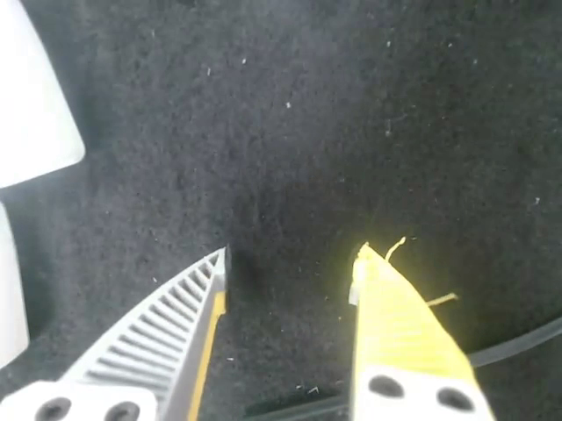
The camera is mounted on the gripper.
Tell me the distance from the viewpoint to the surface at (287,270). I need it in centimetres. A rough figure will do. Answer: About 12 centimetres from the camera.
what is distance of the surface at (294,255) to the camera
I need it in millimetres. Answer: Close to 123 millimetres.
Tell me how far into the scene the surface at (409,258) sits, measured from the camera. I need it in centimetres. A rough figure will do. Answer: Somewhere near 12 centimetres.
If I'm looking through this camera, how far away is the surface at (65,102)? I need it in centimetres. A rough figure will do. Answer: Estimated at 11 centimetres.
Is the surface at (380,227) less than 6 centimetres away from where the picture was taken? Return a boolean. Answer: False
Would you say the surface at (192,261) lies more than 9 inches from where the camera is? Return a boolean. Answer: False
